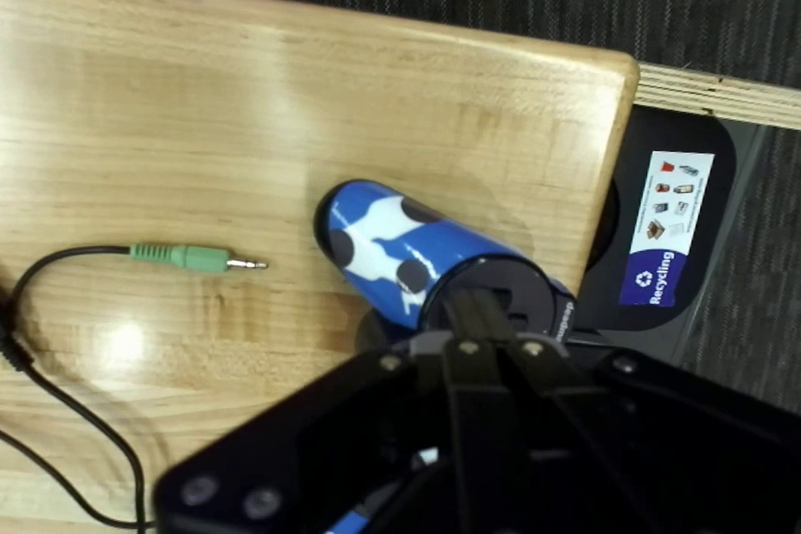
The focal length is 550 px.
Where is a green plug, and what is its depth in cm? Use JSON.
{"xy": [196, 258], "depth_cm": 20.7}
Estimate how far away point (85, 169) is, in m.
0.204
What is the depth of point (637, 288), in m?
0.739
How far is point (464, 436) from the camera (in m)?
0.090
